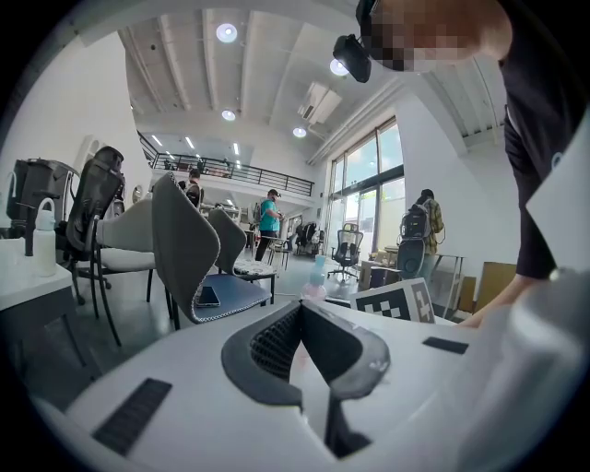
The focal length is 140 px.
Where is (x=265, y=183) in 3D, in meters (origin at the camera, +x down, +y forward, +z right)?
(-2.166, 5.858, -1.431)

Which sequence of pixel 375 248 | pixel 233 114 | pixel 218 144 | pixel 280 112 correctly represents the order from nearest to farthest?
pixel 375 248 < pixel 233 114 < pixel 280 112 < pixel 218 144

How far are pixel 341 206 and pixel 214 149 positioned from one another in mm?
6864

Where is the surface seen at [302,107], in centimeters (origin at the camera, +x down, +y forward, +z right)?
(-422.8, 373.7, 17.7)

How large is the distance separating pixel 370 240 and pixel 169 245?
3.941 m

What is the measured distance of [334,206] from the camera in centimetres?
470.8

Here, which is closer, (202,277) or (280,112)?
(202,277)

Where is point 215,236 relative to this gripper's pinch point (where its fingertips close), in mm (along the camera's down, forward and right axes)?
(-45, 205, -211)

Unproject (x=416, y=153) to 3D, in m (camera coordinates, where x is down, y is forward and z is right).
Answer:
(-1.592, 2.049, 2.370)

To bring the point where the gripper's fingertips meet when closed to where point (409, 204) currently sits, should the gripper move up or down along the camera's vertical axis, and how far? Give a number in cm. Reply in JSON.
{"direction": "up", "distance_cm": 60.5}

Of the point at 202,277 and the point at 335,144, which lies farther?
the point at 335,144

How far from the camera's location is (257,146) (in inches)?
221.59

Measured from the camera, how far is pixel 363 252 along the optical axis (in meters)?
3.641

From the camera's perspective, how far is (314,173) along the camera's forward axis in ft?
21.316

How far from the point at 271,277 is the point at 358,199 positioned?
4.020 m

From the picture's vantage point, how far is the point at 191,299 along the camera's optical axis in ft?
0.931

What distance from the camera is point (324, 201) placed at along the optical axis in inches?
207.90

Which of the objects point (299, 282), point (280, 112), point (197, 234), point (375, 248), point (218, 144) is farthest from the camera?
point (218, 144)

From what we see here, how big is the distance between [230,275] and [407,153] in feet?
11.891

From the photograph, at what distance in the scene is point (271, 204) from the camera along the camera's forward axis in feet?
8.268

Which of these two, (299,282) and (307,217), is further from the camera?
(307,217)

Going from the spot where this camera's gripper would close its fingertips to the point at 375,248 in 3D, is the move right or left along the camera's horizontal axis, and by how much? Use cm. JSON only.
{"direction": "right", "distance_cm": 197.1}

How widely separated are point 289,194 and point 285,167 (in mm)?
1368

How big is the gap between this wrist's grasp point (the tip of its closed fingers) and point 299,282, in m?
2.244

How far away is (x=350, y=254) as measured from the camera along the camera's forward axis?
2.612 metres

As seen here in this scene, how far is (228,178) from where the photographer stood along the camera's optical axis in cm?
543.0

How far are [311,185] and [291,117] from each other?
125.57 inches
